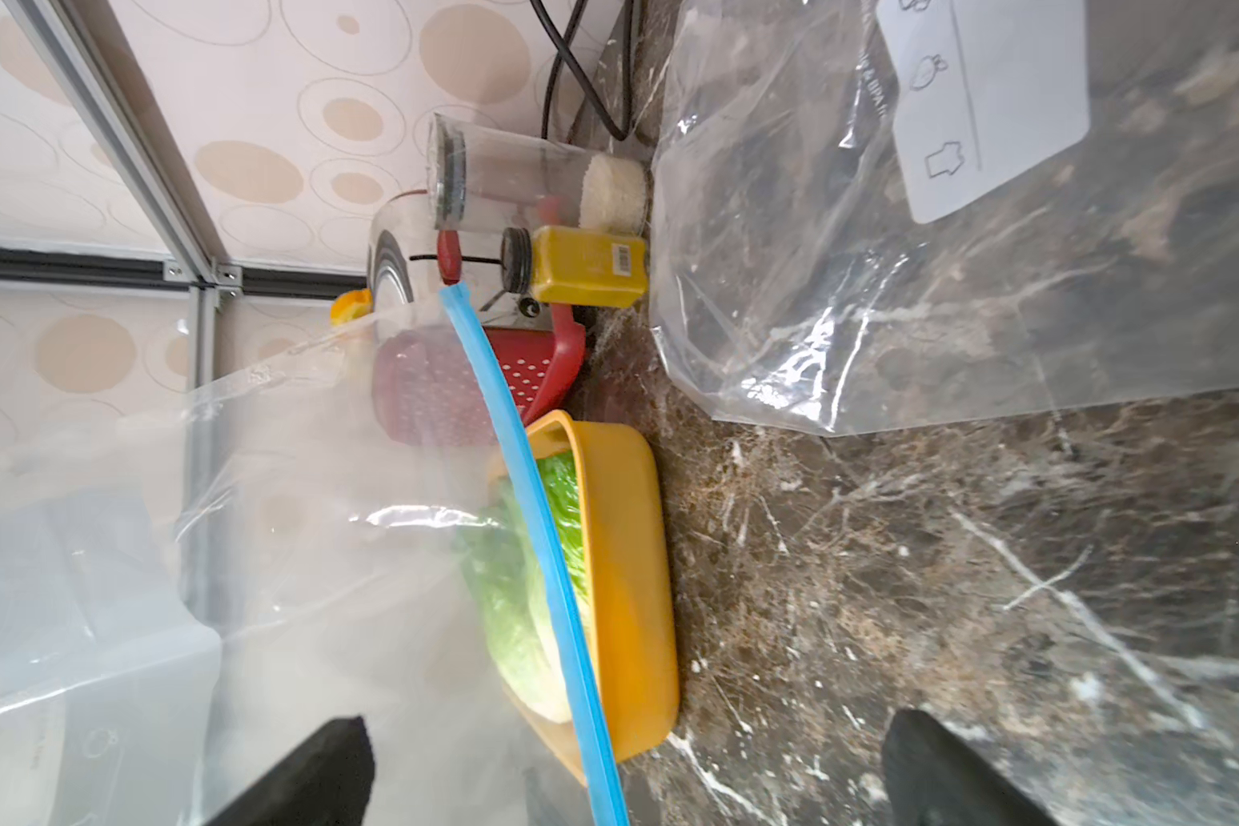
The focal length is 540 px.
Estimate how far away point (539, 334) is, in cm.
49.4
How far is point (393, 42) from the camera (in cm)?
50.4
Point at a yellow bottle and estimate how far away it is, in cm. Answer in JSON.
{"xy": [567, 265], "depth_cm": 38.0}
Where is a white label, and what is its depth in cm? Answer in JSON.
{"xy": [984, 25], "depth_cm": 16.6}
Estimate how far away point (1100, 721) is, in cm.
16.2
